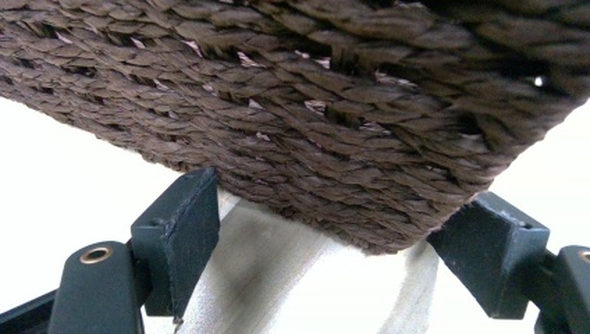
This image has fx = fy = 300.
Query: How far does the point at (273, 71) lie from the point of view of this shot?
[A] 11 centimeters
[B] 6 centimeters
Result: B
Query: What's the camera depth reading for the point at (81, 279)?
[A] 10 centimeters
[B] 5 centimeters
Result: B
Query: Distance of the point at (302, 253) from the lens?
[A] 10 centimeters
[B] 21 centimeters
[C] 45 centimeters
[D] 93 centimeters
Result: A
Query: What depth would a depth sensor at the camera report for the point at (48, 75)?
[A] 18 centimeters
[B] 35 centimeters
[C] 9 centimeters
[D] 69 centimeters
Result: C
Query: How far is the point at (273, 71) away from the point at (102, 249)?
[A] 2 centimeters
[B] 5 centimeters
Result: B
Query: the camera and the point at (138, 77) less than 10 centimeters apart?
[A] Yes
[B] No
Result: A
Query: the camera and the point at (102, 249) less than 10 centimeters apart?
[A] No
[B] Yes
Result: B
